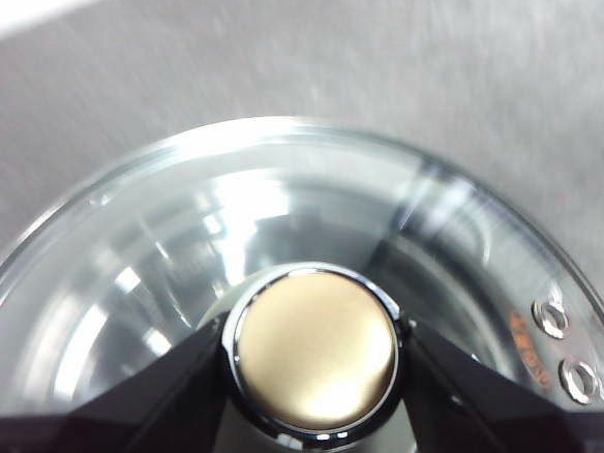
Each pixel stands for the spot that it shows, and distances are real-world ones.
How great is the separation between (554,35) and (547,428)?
0.690 meters

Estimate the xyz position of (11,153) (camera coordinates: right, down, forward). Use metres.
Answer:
(-0.280, -0.070, 0.464)

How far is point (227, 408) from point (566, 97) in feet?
1.895

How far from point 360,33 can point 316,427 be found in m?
0.581

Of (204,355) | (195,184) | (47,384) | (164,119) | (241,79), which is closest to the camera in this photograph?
(204,355)

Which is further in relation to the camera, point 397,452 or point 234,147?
point 234,147

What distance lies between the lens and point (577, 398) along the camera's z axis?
17.5cm

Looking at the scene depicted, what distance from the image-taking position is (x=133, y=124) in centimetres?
49.0

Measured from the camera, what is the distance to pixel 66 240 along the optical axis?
18.9cm

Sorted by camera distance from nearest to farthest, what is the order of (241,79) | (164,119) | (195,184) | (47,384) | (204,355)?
(204,355) → (47,384) → (195,184) → (164,119) → (241,79)

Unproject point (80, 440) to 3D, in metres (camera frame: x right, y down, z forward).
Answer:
(-0.029, 0.028, 0.063)

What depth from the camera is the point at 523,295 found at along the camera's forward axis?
0.195m

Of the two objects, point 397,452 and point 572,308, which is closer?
point 397,452

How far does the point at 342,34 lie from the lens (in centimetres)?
59.9

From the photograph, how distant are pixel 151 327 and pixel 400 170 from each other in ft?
0.424

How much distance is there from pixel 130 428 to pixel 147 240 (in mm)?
134

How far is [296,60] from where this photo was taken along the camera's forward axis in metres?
0.564

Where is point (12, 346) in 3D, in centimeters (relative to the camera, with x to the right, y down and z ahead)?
(-10.6, 4.4, 17.5)

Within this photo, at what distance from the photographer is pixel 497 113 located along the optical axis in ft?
1.736

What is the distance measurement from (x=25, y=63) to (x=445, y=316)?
0.540 meters

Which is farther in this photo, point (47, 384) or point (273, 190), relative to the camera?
point (273, 190)

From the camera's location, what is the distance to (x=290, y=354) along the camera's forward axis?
10.8 centimetres

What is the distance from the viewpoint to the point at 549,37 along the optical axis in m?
0.614
